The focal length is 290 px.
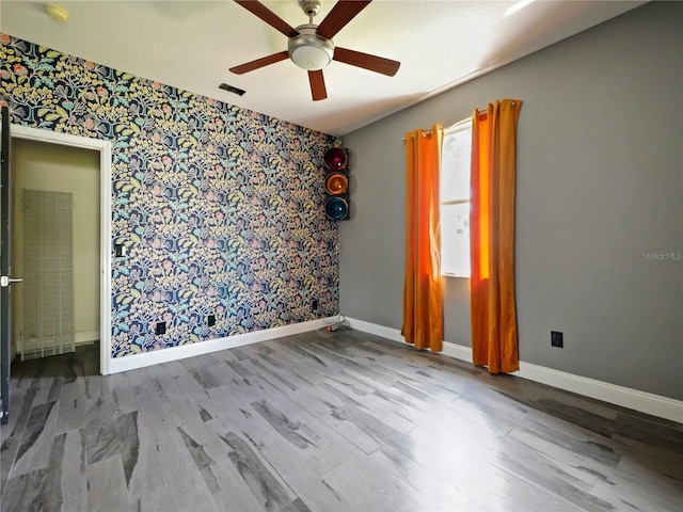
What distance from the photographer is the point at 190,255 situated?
9.87ft

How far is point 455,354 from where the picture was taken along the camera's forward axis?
2.91 metres

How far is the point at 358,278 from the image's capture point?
13.1 ft

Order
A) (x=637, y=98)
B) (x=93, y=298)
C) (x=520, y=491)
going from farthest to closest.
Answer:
1. (x=93, y=298)
2. (x=637, y=98)
3. (x=520, y=491)

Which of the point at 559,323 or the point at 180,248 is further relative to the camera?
the point at 180,248

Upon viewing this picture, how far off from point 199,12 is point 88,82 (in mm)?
1346

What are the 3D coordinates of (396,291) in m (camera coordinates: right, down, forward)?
(0.68, 0.44, 3.51)

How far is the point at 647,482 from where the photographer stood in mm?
1349

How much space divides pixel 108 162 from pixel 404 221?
3001 mm

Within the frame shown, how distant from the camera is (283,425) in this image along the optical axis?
1.81 metres

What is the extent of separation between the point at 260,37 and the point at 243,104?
1167 millimetres

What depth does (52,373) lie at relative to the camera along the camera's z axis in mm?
2561

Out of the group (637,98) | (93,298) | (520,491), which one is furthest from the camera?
(93,298)

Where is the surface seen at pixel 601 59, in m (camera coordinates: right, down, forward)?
(1.89, -1.43, 2.07)

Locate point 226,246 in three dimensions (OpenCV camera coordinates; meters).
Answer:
(-1.31, -0.10, 3.26)

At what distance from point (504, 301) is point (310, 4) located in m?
2.66

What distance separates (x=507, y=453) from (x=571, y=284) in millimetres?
1411

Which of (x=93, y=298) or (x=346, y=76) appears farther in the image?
(x=93, y=298)

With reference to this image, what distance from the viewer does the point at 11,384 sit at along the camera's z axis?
2359 millimetres

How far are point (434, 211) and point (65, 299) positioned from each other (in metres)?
4.20

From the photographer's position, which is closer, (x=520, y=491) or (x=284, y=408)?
(x=520, y=491)

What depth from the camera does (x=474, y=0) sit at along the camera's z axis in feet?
6.05

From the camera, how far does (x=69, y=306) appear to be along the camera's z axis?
322cm
